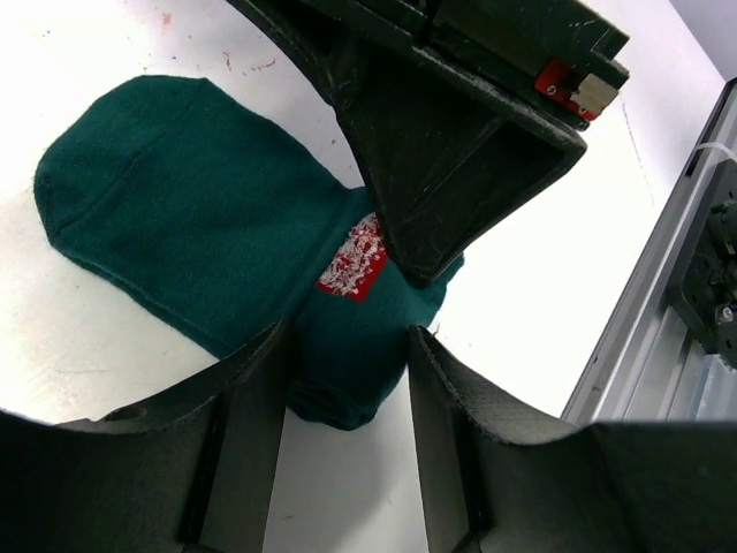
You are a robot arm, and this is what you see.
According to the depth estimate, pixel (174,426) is 6.6 cm from the camera.
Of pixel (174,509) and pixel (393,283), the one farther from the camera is pixel (393,283).
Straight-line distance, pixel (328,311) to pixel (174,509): 9.2 cm.
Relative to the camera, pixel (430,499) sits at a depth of 10.0 cm.
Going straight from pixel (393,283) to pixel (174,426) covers 10.1 cm.
